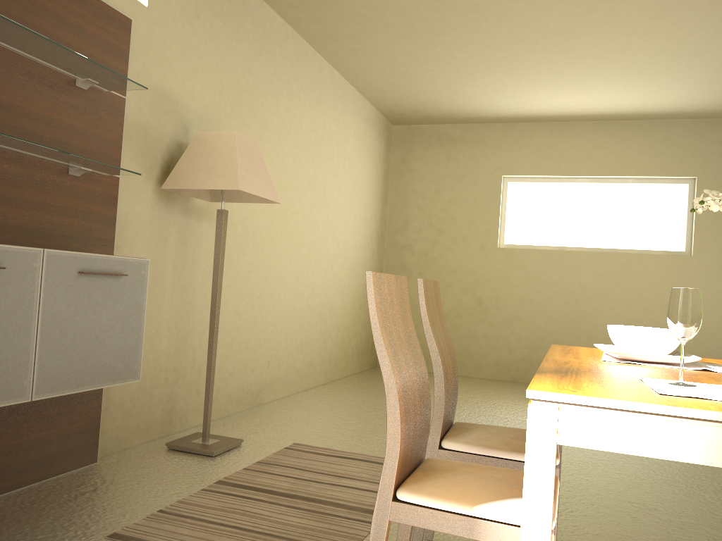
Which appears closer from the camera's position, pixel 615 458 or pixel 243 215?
pixel 615 458

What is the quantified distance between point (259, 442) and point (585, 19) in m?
3.67

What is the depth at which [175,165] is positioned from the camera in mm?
3662

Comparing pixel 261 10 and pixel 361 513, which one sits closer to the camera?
pixel 361 513

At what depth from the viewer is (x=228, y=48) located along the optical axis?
4125mm

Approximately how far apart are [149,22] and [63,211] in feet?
3.99

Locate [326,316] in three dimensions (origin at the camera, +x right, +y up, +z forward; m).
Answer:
(-0.33, -0.45, 6.03)

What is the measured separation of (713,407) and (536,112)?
6064 mm

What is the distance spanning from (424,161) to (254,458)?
16.4 ft

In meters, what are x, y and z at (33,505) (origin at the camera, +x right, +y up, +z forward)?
(-1.33, -0.95, 2.53)

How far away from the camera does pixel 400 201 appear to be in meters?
7.67

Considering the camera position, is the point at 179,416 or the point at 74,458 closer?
the point at 74,458

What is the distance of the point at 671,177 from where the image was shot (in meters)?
6.76

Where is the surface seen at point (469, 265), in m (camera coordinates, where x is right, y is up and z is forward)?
(1.27, 0.06, 7.36)

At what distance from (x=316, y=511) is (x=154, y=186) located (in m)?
1.97

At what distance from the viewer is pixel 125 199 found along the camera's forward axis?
3.28 m

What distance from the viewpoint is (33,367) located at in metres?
2.31

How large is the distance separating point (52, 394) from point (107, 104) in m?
1.45

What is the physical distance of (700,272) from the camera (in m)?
6.57

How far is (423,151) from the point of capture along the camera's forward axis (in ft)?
24.9

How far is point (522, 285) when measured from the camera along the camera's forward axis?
23.5 ft

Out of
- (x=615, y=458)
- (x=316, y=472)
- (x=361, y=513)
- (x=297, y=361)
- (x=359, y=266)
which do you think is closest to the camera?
(x=361, y=513)

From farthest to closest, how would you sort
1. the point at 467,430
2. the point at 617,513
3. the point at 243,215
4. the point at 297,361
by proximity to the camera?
the point at 297,361, the point at 243,215, the point at 617,513, the point at 467,430
